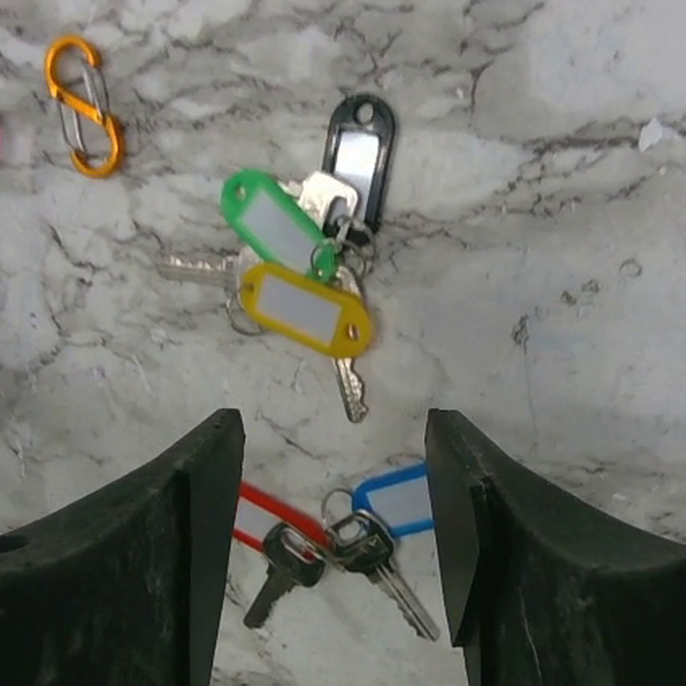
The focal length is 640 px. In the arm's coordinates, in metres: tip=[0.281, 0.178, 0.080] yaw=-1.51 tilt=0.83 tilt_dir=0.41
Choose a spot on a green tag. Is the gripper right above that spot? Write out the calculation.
Green tag: at (265, 217)
Where the gripper would land: (406, 377)
Error right in the picture ≈ -0.047 m
Error up in the picture ≈ 0.052 m
Picture right, in the arm's axes = (cos(yaw), sin(yaw)) = (cos(-1.51), sin(-1.51)) = (0.061, -0.998)
Picture up, in the arm's axes = (-sin(yaw), cos(yaw)) = (0.998, 0.061)
Move = error right × picture right + error up × picture up = -0.047 × (0.061, -0.998) + 0.052 × (0.998, 0.061) = (0.049, 0.050) m
Target = tip + move = (0.281, 0.178) + (0.049, 0.050) = (0.330, 0.228) m
Distance to move = √(0.049² + 0.050²) = 0.070 m
Lined up (within 0.02 m)? 0.070 ≥ 0.02, so no
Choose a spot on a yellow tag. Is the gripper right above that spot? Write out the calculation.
Yellow tag: at (325, 318)
Where the gripper would land: (406, 377)
Error right in the picture ≈ -0.026 m
Error up in the picture ≈ 0.019 m
Picture right, in the arm's axes = (cos(yaw), sin(yaw)) = (cos(-1.51), sin(-1.51)) = (0.061, -0.998)
Picture up, in the arm's axes = (-sin(yaw), cos(yaw)) = (0.998, 0.061)
Move = error right × picture right + error up × picture up = -0.026 × (0.061, -0.998) + 0.019 × (0.998, 0.061) = (0.017, 0.027) m
Target = tip + move = (0.281, 0.178) + (0.017, 0.027) = (0.298, 0.205) m
Distance to move = √(0.017² + 0.027²) = 0.032 m
Lined up (within 0.02 m)? 0.032 ≥ 0.02, so no
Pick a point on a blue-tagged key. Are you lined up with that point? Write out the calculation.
Blue-tagged key: at (394, 496)
Where the gripper would land: (406, 377)
Error right in the picture ≈ -0.005 m
Error up in the picture ≈ -0.042 m
Picture right, in the arm's axes = (cos(yaw), sin(yaw)) = (cos(-1.51), sin(-1.51)) = (0.061, -0.998)
Picture up, in the arm's axes = (-sin(yaw), cos(yaw)) = (0.998, 0.061)
Move = error right × picture right + error up × picture up = -0.005 × (0.061, -0.998) + (-0.042) × (0.998, 0.061) = (-0.042, 0.002) m
Target = tip + move = (0.281, 0.178) + (-0.042, 0.002) = (0.239, 0.180) m
Distance to move = √((-0.042)² + 0.002²) = 0.042 m
Lined up (within 0.02 m)? 0.042 ≥ 0.02, so no
